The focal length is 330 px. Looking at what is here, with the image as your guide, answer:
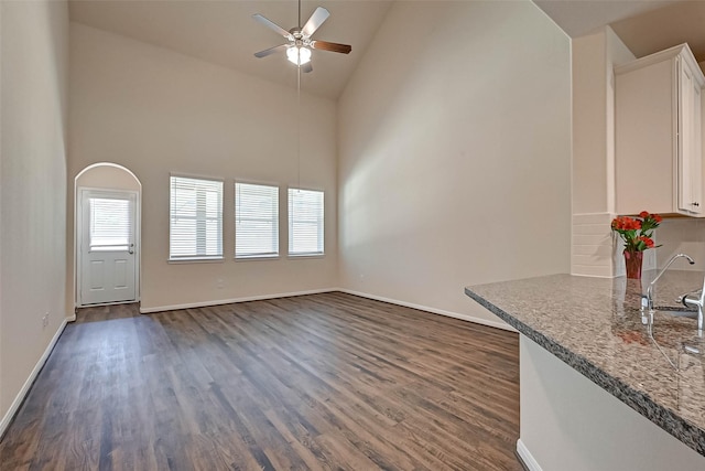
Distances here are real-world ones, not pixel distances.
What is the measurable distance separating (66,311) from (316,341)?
3.79 metres

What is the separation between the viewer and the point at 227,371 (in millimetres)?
2904

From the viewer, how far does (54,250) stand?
3709 millimetres

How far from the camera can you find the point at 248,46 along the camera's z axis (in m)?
5.63

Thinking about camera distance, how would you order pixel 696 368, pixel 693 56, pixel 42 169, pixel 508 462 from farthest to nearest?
1. pixel 42 169
2. pixel 693 56
3. pixel 508 462
4. pixel 696 368

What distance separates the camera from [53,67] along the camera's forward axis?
3535 mm

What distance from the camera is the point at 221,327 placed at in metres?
4.34

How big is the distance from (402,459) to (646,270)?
2.15 meters

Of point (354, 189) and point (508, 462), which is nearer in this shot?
point (508, 462)

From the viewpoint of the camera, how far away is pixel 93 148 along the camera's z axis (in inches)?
189

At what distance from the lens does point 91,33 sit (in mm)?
4816

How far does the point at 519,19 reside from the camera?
3.88m

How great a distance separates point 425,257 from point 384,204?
1.36 meters

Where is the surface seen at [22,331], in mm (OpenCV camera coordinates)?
(-2449, 711, 2424)

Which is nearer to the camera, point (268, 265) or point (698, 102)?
point (698, 102)

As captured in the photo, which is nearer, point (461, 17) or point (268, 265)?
point (461, 17)

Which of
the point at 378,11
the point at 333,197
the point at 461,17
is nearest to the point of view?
the point at 461,17

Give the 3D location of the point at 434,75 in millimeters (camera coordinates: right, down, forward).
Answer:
(1248, -2428, 4965)

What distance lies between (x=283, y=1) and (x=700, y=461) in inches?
249

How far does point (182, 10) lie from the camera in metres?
4.91

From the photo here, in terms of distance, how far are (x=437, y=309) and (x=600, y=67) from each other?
11.9 feet

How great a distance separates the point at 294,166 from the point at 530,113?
434cm

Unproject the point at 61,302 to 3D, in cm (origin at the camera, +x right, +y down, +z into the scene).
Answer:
(-374, 86, 420)
